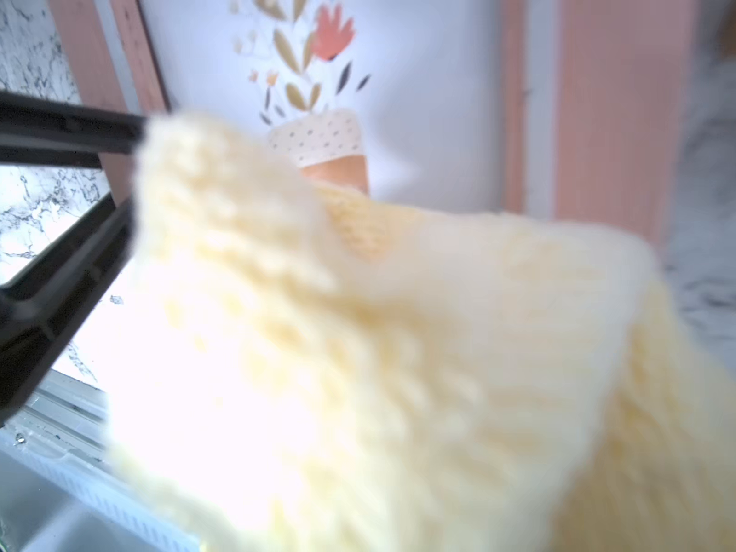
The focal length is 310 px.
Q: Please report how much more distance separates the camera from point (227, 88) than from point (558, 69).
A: 2.7 cm
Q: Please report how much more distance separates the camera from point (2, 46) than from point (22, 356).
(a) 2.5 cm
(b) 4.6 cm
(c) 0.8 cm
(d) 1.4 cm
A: b
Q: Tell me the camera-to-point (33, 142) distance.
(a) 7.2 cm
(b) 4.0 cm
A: a
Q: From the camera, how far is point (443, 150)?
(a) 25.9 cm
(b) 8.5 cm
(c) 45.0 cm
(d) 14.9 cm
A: b
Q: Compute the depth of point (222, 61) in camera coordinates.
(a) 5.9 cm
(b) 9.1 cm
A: b
